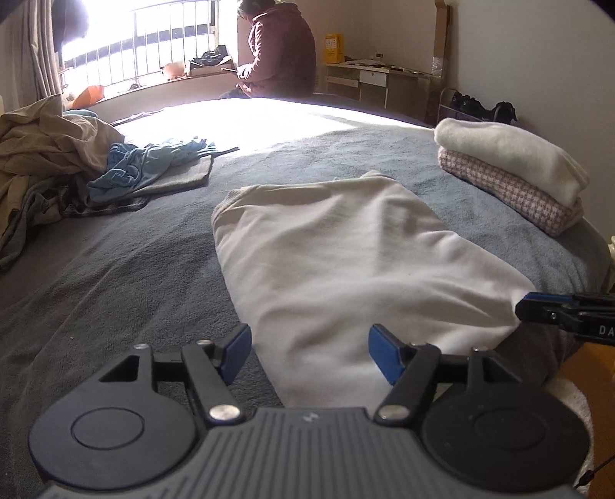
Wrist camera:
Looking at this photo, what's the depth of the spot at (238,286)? 24.7 centimetres
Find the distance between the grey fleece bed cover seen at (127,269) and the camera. 29.5 centimetres
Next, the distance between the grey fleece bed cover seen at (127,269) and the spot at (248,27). 231.9 centimetres
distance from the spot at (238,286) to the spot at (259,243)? 4.6 centimetres
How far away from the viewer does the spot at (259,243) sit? 26.8 centimetres
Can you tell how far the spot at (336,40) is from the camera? 179.4 centimetres
